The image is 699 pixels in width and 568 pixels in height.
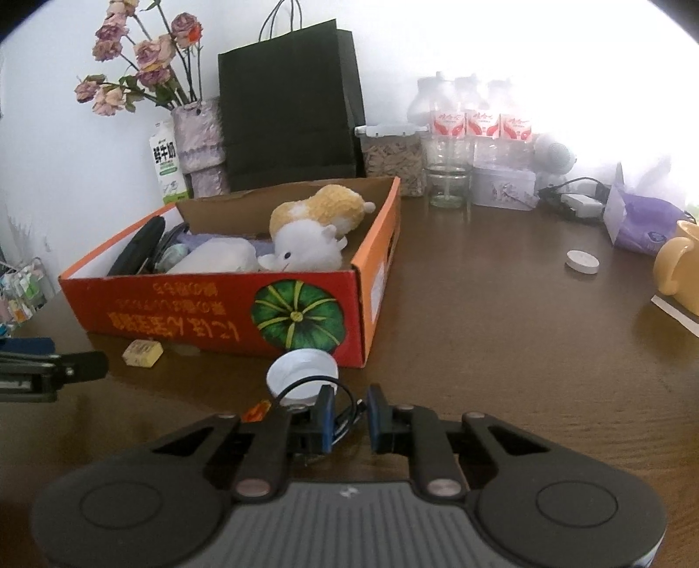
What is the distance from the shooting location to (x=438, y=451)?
0.070 m

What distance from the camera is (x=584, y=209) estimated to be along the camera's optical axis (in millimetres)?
405

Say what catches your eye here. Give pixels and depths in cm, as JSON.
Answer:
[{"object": "white ribbed plastic cap", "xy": [300, 363], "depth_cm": 19.0}, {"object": "brown wooden table", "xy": [502, 314], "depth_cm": 23.8}, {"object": "green pumpkin", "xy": [297, 316], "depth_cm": 18.9}]

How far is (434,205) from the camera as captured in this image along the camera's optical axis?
47.2cm

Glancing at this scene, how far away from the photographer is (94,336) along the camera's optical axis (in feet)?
0.894

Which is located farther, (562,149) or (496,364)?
(562,149)

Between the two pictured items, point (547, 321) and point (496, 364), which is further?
point (547, 321)

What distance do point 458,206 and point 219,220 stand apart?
1.171 ft

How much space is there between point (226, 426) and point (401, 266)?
0.263m

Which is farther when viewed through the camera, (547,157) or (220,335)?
(547,157)

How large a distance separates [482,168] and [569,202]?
165mm

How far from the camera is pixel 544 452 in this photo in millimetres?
63

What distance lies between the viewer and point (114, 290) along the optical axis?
21.7cm

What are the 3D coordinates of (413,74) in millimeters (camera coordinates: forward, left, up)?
(474, -117, 449)

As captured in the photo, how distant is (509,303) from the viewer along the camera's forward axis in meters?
0.249

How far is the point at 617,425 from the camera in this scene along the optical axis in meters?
0.138

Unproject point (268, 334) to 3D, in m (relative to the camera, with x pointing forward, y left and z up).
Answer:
(0.204, 0.053, -0.012)

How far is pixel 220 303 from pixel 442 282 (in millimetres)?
191
